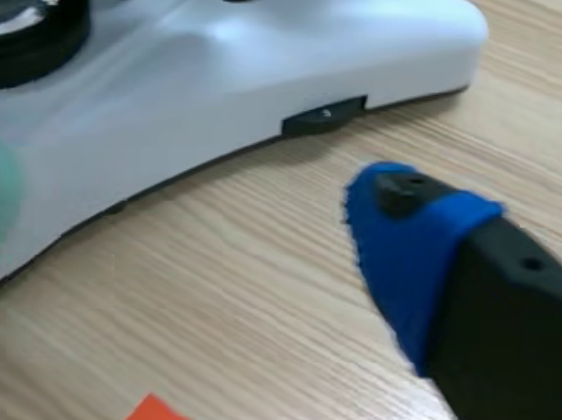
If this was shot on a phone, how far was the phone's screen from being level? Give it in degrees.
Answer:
38
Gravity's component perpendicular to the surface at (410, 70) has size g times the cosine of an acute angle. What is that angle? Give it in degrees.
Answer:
82
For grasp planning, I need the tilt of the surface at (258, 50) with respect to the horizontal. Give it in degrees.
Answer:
34
